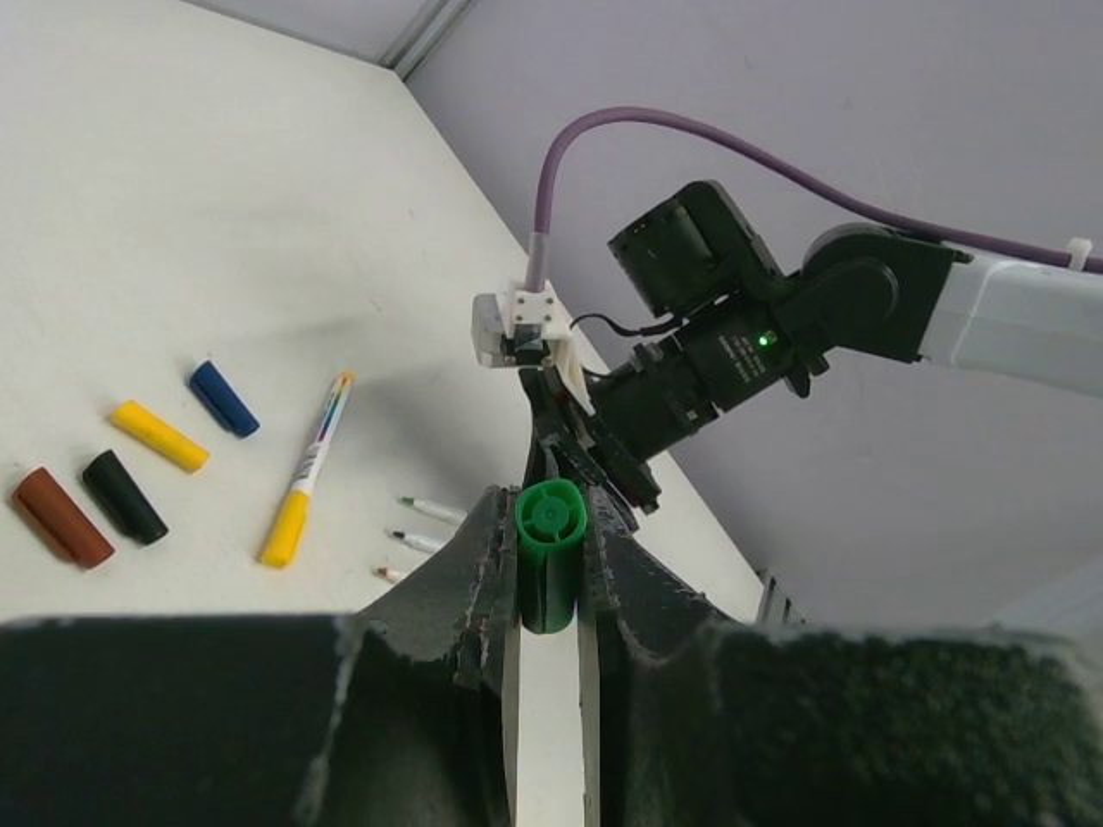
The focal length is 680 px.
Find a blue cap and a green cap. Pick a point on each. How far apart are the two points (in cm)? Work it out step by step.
Blue cap: at (226, 397), depth ≈ 33.3 cm
Green cap: at (547, 560), depth ≈ 11.8 cm
Gap in the image plane ≈ 16.4 cm
Depth gap = 33.3 - 11.8 = 21.5 cm
Straight-line distance = sqrt(gap in the image plane^2 + depth gap^2) = sqrt(16.4^2 + 21.5^2) = 27.0 cm
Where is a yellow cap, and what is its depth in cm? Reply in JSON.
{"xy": [159, 435], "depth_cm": 29.8}
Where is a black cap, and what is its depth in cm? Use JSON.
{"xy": [123, 495], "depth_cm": 27.0}
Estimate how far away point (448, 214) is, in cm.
65.3
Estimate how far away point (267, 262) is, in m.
0.424
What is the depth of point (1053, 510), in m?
0.633
